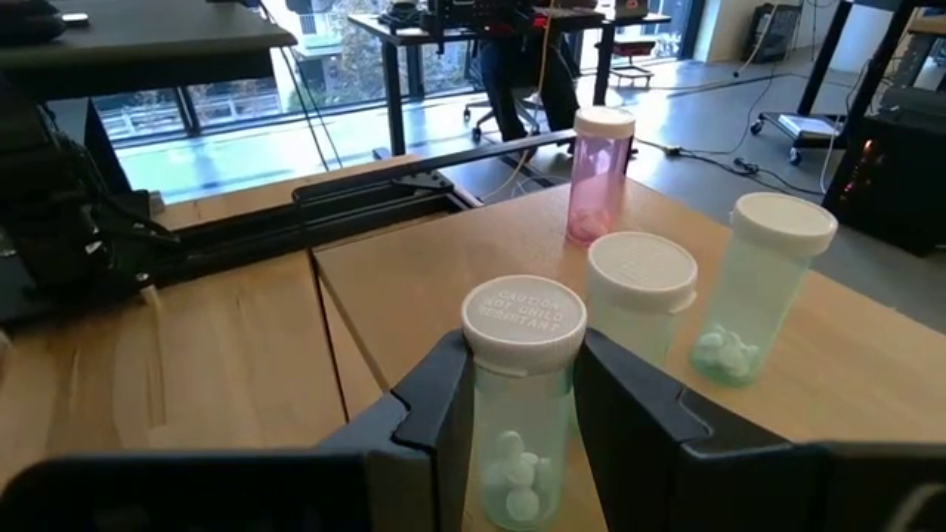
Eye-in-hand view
First claim: the white cap located at <523, 311> is closer to the camera than the translucent pink bottle located at <602, 123>. Second claim: the translucent pink bottle located at <602, 123> is closer to the camera than the white cap located at <523, 311>. Which should be accepted, the first claim or the second claim?
=> the first claim
Which is nearer to bumping into the bottom border of the picture: the white cap located at <523, 311> or the translucent pink bottle located at <602, 123>?
=> the white cap
